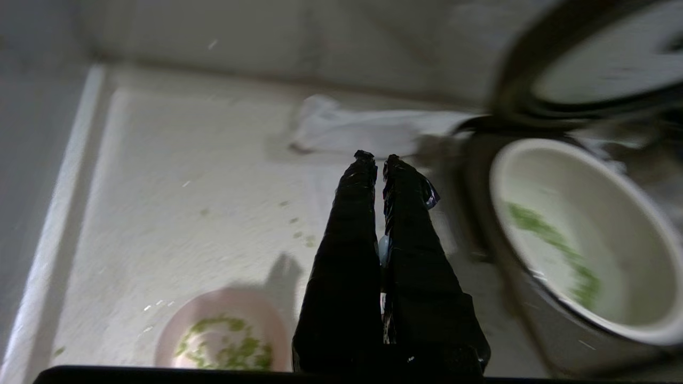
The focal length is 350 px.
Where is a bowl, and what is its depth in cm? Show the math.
Pixel: (224, 334)
Edge pixels: (165, 327), (285, 330)
Apparent size = √((285 - 165)² + (330 - 327)²) = 120 px
True size ≈ 12.4 cm
Depth = focal length × true size / apparent size = 350 × 12.4 / 120 = 36.2 cm
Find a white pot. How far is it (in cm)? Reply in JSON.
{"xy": [603, 259], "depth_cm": 44.0}
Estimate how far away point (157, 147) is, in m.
0.480
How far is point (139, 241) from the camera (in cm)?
40.0
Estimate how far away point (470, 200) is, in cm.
36.5
